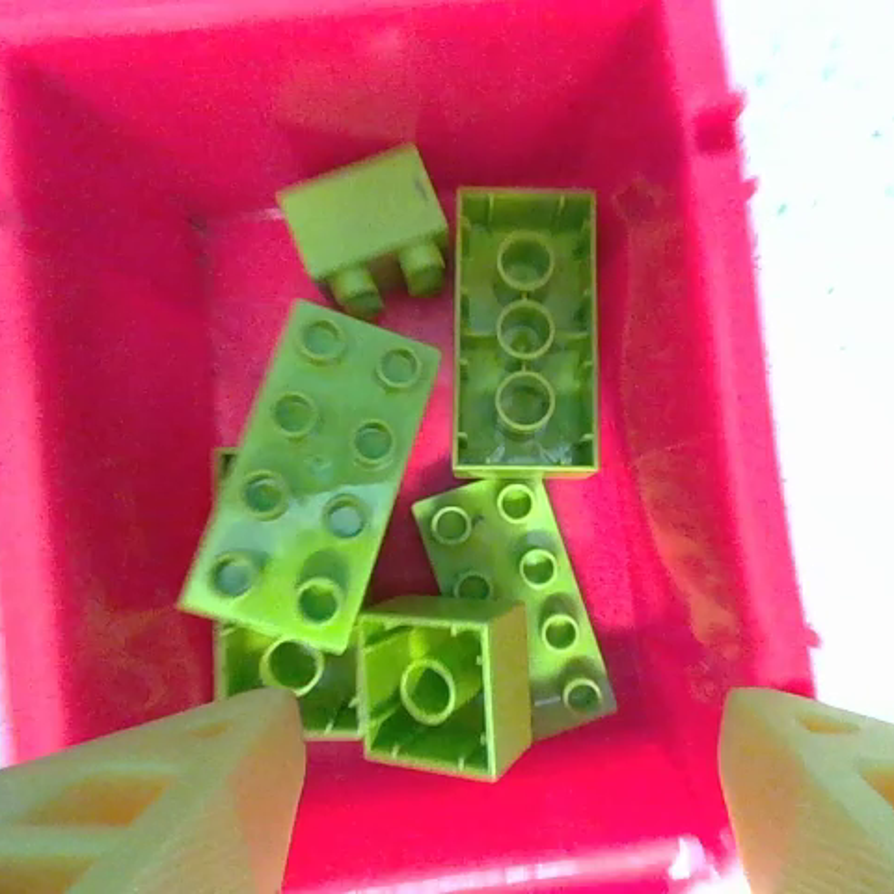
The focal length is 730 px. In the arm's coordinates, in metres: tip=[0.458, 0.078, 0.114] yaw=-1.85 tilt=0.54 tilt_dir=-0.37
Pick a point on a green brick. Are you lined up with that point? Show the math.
Green brick: at (446, 697)
Where the gripper would land: (496, 649)
Offset right in the picture ≈ -0.011 m
Offset up in the picture ≈ -0.013 m
Picture right, in the arm's axes = (cos(yaw), sin(yaw)) = (cos(-1.85), sin(-1.85)) = (-0.276, -0.961)
Picture up, in the arm's axes = (-sin(yaw), cos(yaw)) = (0.961, -0.276)
Move = offset right * picture right + offset up * picture up = -0.011 * (-0.276, -0.961) + (-0.013) * (0.961, -0.276) = (-0.009, 0.014) m
Target = tip + move = (0.458, 0.078) + (-0.009, 0.014) = (0.449, 0.092) m
Length of the move = sqrt((-0.009)^2 + 0.014^2) = 0.017 m
Lined up (within 0.02 m)? 0.017 < 0.02, so yes
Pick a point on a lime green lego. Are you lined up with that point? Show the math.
Lime green lego: at (528, 241)
Where the gripper would land: (496, 649)
Offset right in the picture ≈ 0.009 m
Offset up in the picture ≈ 0.088 m
Picture right, in the arm's axes = (cos(yaw), sin(yaw)) = (cos(-1.85), sin(-1.85)) = (-0.276, -0.961)
Picture up, in the arm's axes = (-sin(yaw), cos(yaw)) = (0.961, -0.276)
Move = offset right * picture right + offset up * picture up = 0.009 * (-0.276, -0.961) + 0.088 * (0.961, -0.276) = (0.082, -0.033) m
Target = tip + move = (0.458, 0.078) + (0.082, -0.033) = (0.540, 0.045) m
Length of the move = sqrt(0.082^2 + (-0.033)^2) = 0.088 m
Lined up (within 0.02 m)? 0.088 >= 0.02, so no
